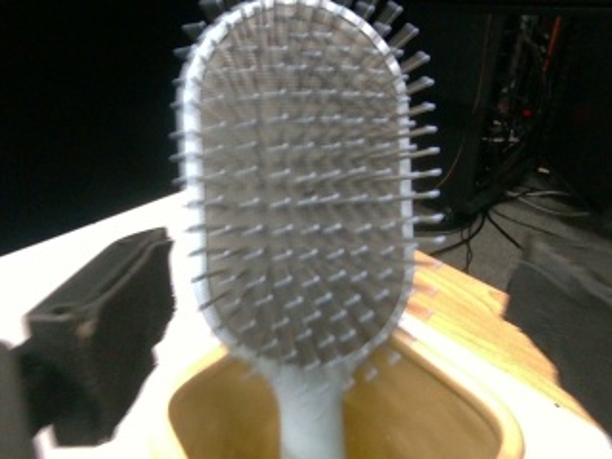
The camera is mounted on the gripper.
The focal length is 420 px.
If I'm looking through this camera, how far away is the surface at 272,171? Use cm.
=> 9.2
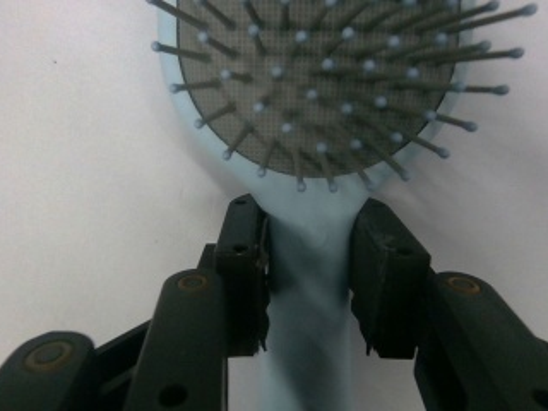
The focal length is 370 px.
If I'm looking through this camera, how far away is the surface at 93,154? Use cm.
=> 10.2
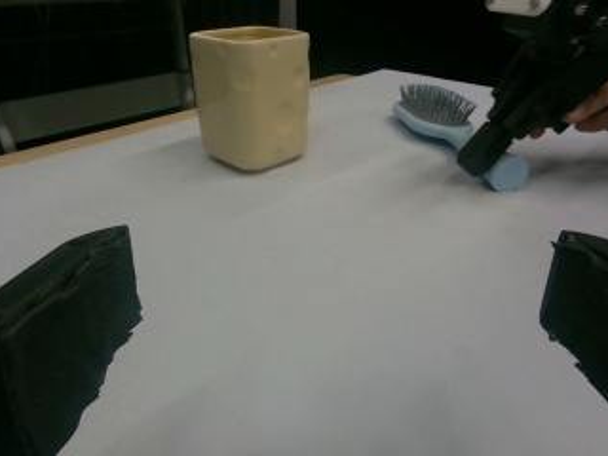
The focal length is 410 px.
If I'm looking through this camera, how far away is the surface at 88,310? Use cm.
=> 7.4
